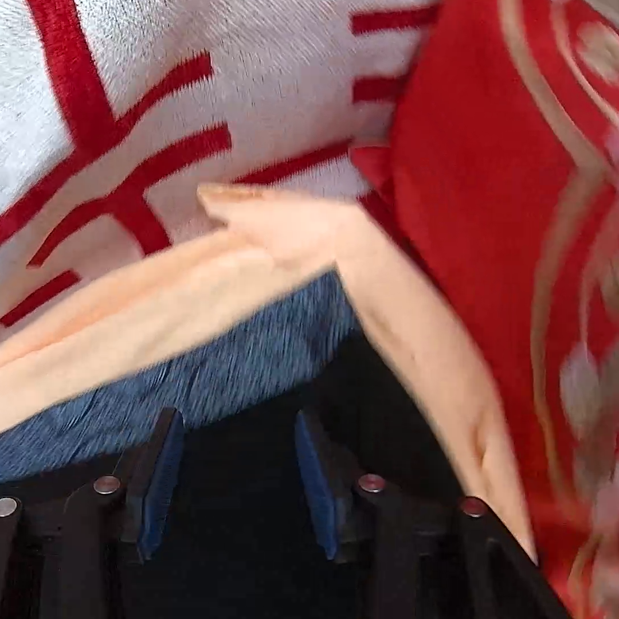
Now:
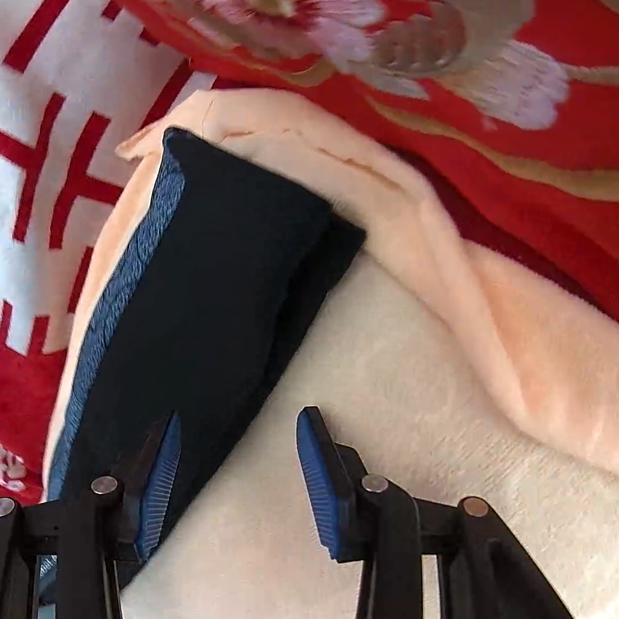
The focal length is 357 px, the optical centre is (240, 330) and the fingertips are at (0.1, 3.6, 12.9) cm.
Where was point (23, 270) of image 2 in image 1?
out of view
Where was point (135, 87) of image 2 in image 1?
[289, 133]
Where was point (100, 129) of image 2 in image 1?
[206, 151]
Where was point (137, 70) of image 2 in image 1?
[313, 120]
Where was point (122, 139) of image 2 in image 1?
[217, 180]
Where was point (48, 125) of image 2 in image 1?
[155, 96]
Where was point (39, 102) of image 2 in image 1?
[173, 56]
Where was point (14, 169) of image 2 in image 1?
[58, 133]
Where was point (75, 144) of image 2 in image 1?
[164, 148]
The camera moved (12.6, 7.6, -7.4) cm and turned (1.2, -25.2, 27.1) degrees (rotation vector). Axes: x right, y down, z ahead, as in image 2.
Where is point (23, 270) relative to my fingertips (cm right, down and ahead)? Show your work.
Match in image 1: out of view, so can't triangulate
Estimated depth: about 27.4 cm
Right of the camera: about -19.5 cm
Down from the camera: about -5.5 cm
From the fingertips = (right, down, depth) - fingertips = (-19.5, -5.5, 27.4) - (0.1, 3.6, 12.9) = (-19.6, -9.1, 14.5) cm
Between the fingers? no
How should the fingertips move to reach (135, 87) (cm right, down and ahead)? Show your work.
Match in image 1: (289, 133)
Lens distortion: too large to triangulate
Estimated depth: about 22.5 cm
Right of the camera: about -8.3 cm
Down from the camera: about -19.2 cm
From the fingertips = (right, down, depth) - fingertips = (-8.3, -19.2, 22.5) - (0.1, 3.6, 12.9) = (-8.4, -22.8, 9.6) cm
Between the fingers? no
